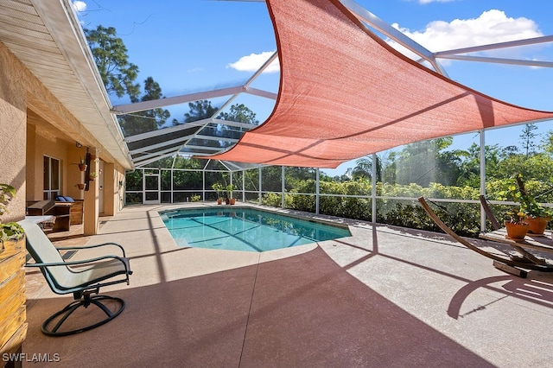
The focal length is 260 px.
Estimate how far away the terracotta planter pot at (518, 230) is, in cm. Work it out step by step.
Endpoints: (505, 230), (528, 230)
Physical span ≈ 30.1 cm
Apparent span = 528 − 505 = 23 px
Distance from the camera = focal length × physical span ÷ apparent span = 260 × 30.1 ÷ 23 = 340.3 cm
